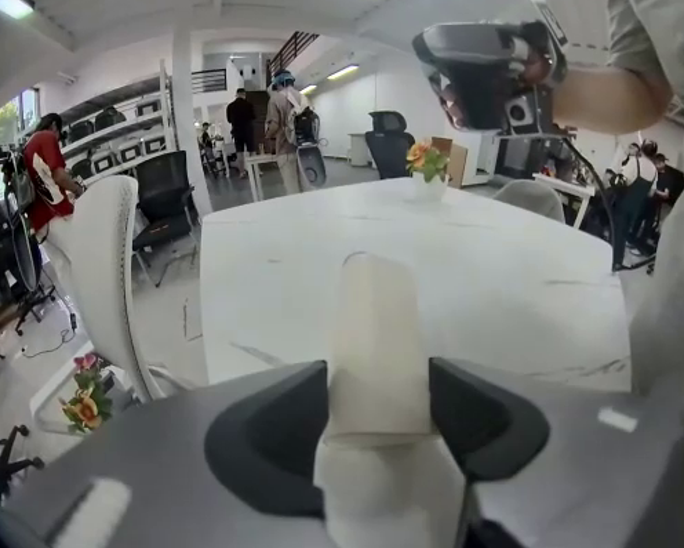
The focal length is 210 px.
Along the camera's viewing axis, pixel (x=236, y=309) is 20.8 cm out.
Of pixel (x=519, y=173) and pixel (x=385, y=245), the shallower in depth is pixel (x=385, y=245).
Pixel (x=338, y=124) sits 503.2 cm from the camera.
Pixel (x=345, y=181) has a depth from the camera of 368.2 cm.
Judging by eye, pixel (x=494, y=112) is 13.8 cm from the camera.
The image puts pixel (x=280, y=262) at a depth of 27.5 cm.
